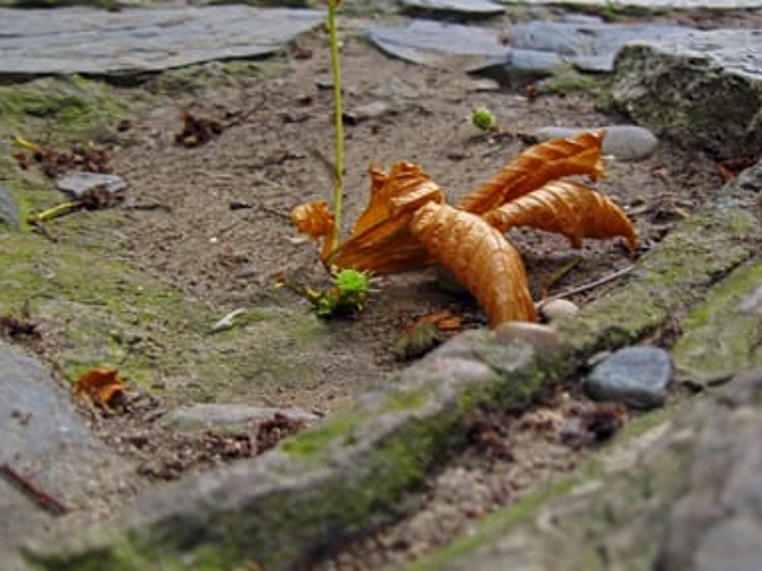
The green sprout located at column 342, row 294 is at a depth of 46.1 cm.
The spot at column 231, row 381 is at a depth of 44.1 cm.
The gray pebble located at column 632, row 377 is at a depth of 38.1 cm.
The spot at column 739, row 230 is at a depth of 45.4 cm.
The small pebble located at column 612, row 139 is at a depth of 56.7 cm.
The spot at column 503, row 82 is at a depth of 67.4 cm.
